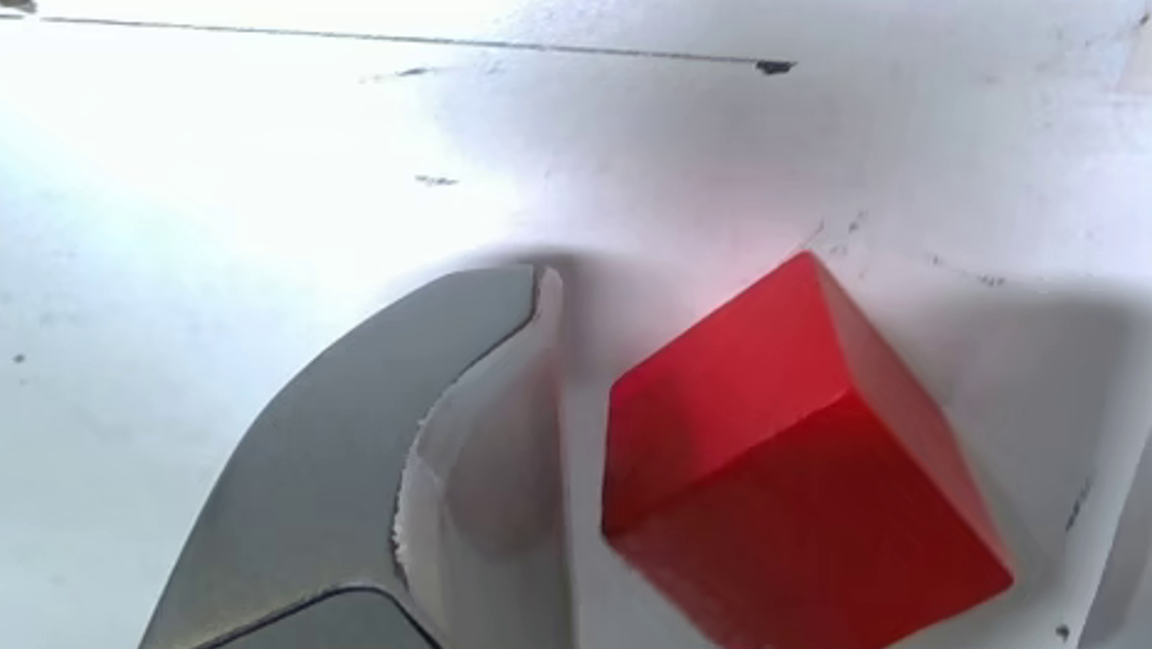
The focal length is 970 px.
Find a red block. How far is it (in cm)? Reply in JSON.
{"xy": [790, 492], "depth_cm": 11.9}
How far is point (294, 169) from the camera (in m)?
0.151
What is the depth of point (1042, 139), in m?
0.135
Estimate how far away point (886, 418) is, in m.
0.116
